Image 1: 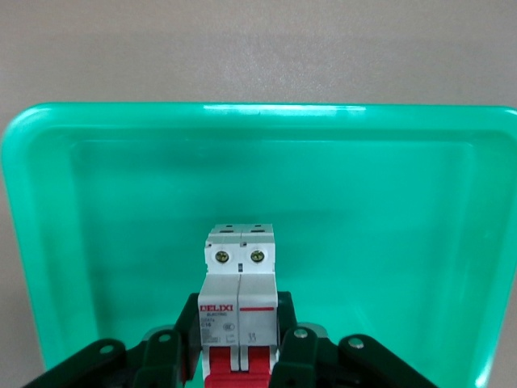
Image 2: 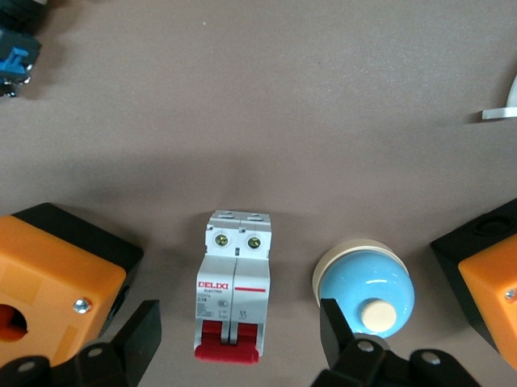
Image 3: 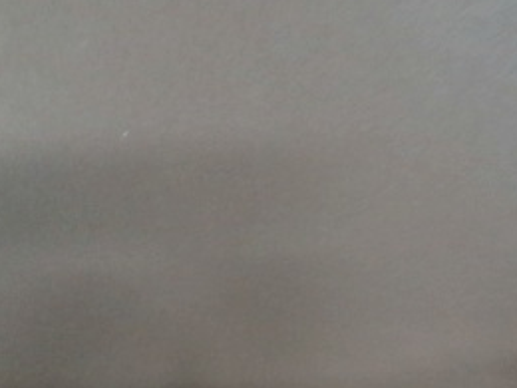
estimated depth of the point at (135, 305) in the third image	27.9 centimeters.
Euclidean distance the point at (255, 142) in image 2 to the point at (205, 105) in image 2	3.9 centimeters.
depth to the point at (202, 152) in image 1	21.3 centimeters.
